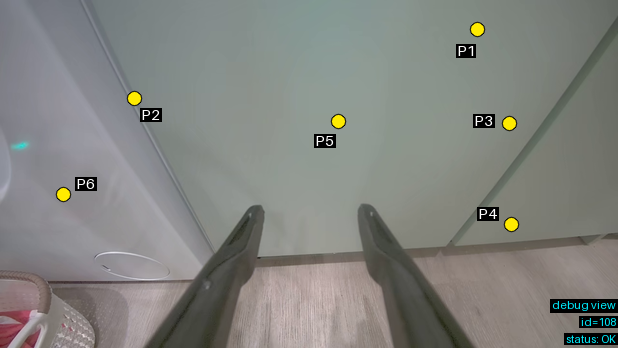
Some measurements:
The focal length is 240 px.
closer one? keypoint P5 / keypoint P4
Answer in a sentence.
Keypoint P5 is the nearer one.
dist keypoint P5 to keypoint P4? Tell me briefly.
About 389 millimetres, straight-line.
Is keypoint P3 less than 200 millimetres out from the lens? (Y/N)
N.
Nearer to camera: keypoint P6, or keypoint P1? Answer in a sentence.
Pretty sure it's keypoint P1.
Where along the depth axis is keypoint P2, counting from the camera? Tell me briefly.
209 millimetres, roughly.
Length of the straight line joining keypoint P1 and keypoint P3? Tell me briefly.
Close to 124 millimetres.
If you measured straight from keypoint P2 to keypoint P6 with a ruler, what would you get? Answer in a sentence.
That's roughly 163 millimetres.
